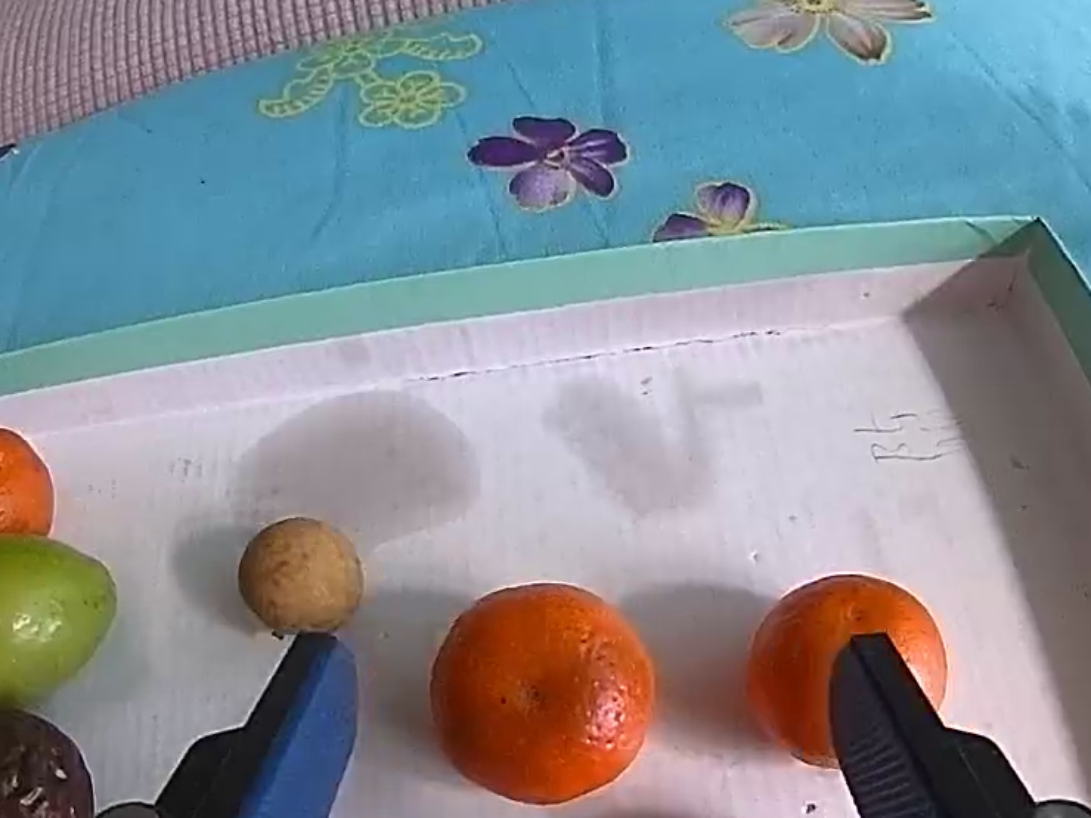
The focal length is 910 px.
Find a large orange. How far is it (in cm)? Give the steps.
Location: (542, 690)
Endpoints: (428, 694), (654, 694)
Size in pixels = 654 - 428 = 226 px
Physical size ≈ 3.8 cm
Depth = focal length * physical size / size in pixels = 910 * 3.8 / 226 = 15.3 cm
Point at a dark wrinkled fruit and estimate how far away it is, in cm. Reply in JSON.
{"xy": [6, 790], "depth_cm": 13.7}
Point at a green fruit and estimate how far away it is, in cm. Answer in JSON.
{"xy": [3, 617], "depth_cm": 15.7}
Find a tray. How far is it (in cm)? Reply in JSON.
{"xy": [1084, 485], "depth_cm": 19.0}
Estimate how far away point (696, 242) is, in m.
0.20
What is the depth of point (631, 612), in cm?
18.3
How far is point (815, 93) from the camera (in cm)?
28.6
